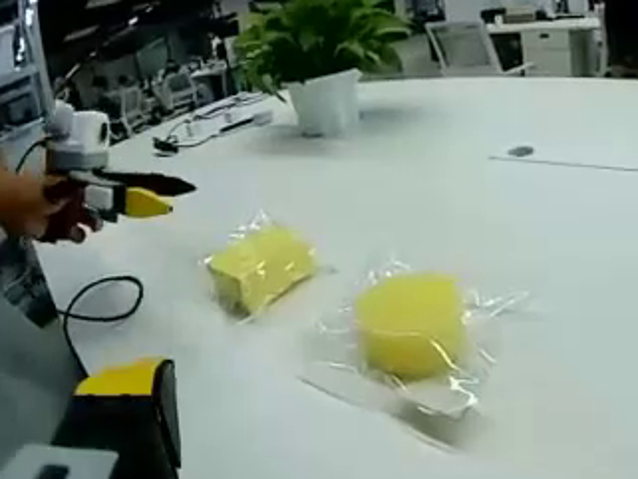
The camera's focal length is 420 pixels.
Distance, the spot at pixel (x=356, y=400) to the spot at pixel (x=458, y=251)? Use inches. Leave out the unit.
7.5

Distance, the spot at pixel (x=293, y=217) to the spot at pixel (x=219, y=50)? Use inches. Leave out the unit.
225.7

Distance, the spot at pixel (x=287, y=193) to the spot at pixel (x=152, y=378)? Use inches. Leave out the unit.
21.4

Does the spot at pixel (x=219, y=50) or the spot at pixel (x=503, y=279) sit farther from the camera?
spot at pixel (x=219, y=50)

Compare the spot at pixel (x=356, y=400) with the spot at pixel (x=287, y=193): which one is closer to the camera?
spot at pixel (x=356, y=400)

